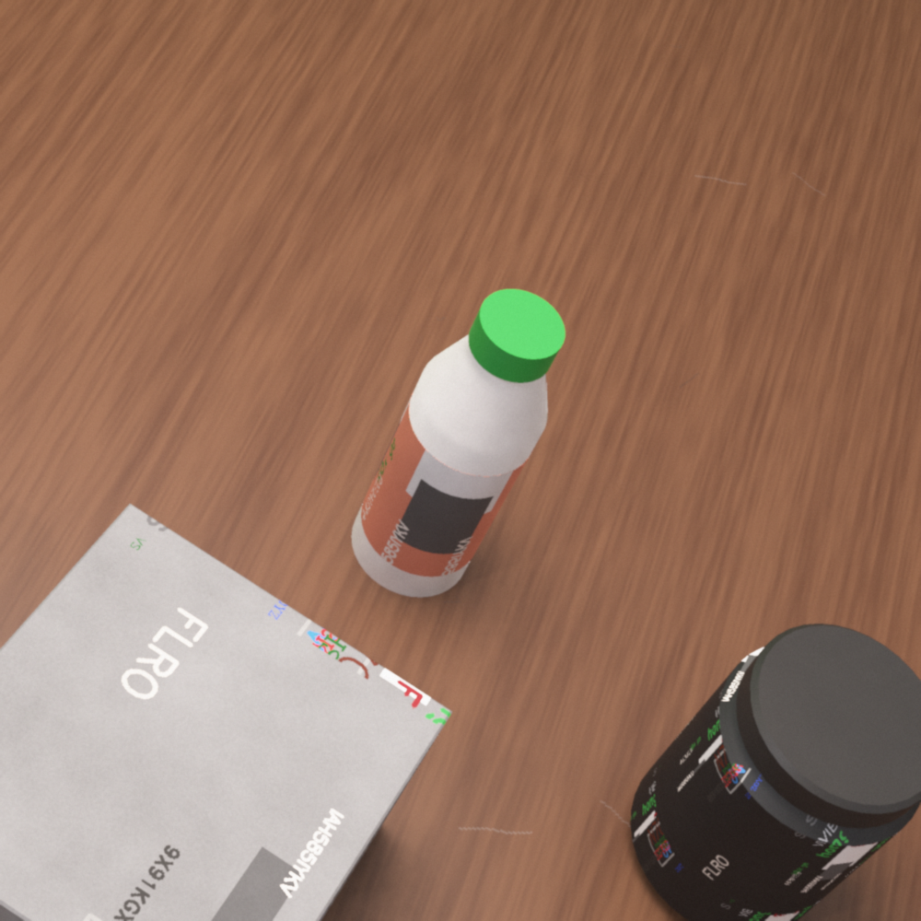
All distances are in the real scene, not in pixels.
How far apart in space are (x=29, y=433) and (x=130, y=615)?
0.156 m

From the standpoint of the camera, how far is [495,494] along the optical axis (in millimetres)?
653

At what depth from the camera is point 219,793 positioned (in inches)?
21.08

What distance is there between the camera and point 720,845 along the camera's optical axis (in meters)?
0.613

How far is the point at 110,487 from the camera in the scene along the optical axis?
2.260 feet

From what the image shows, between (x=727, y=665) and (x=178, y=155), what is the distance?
323 millimetres

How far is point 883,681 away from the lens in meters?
0.608

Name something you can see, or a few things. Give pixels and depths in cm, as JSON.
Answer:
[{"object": "bottle", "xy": [460, 448], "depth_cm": 62.8}]

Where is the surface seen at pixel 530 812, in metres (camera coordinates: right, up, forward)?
(0.025, -0.127, 0.661)

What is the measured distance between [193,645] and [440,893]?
13.9 centimetres

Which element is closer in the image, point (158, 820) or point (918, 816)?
point (158, 820)

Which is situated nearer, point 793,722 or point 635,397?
point 793,722

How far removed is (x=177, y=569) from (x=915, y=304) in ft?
1.494

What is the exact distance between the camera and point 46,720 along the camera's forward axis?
53.2cm

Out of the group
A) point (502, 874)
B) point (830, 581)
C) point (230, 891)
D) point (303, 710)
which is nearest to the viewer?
point (230, 891)

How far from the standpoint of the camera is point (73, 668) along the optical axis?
1.788 ft

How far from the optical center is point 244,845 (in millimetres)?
528

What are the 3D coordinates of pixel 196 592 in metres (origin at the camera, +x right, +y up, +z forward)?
(-0.083, -0.041, 0.573)
